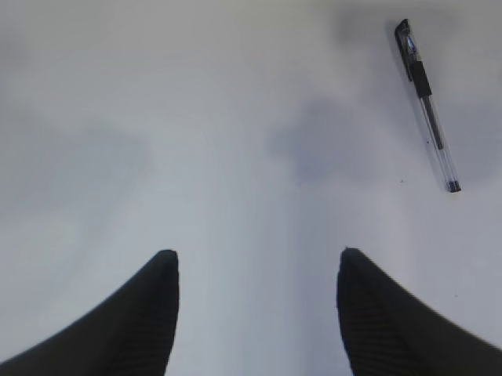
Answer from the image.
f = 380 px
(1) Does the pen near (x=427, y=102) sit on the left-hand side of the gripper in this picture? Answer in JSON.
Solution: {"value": false}
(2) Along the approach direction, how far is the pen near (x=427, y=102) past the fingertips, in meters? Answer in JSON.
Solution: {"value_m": 0.225}
